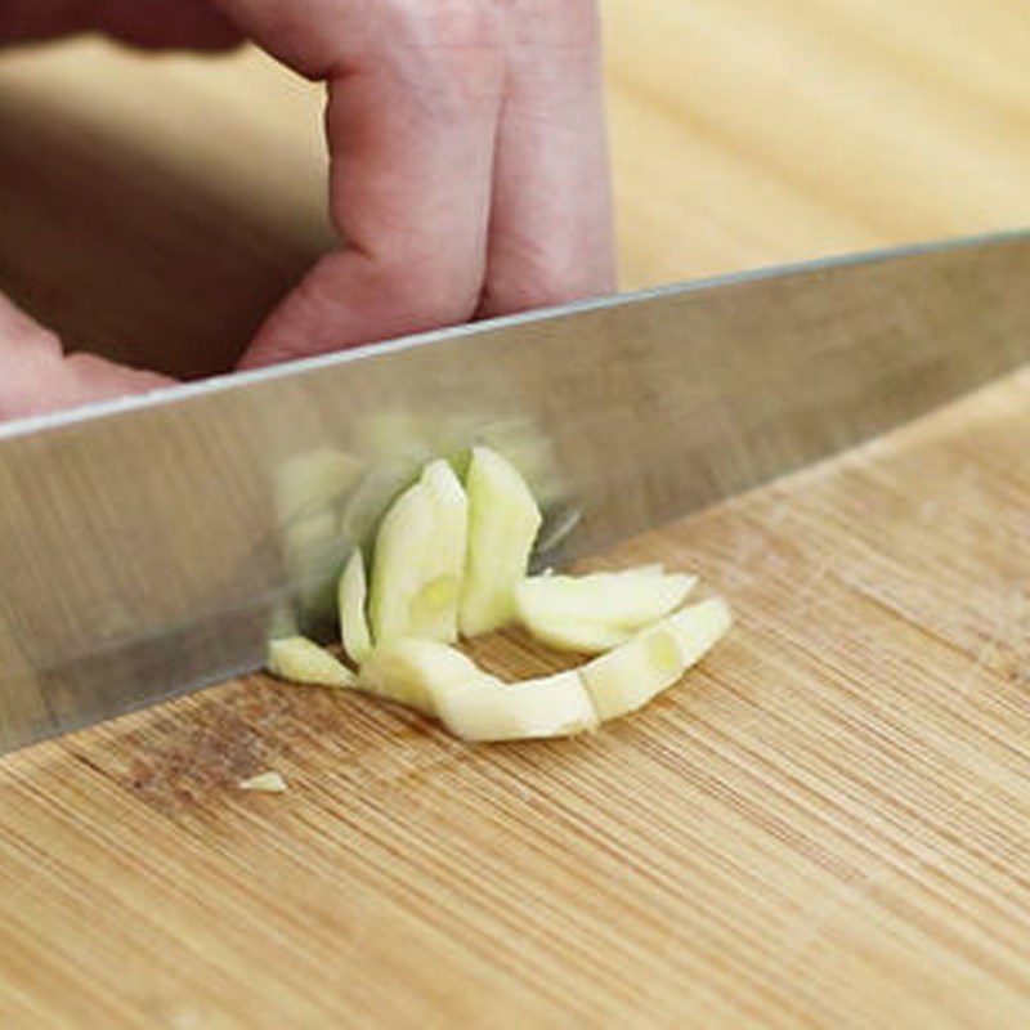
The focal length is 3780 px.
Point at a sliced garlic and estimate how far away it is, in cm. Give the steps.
Position in the image: (496, 541)
Edges: (488, 632), (502, 457)
Apparent size = sqrt((502 - 488)**2 + (632 - 457)**2) = 176 px
Actual size ~ 1.7 cm
Distance = focal length * actual size / apparent size = 3780 * 1.7 / 176 = 36.5 cm
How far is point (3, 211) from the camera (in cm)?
42.2
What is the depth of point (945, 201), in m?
0.456
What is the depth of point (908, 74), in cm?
48.5
